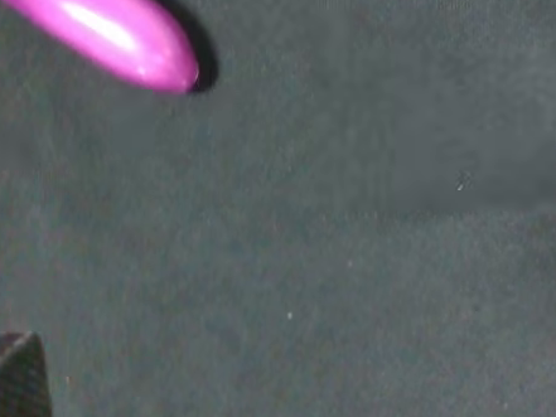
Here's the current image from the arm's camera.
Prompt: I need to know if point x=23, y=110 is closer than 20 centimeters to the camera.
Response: No.

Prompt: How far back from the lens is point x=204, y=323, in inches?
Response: 17.5 inches.

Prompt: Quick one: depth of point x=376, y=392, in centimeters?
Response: 42.4 centimeters.

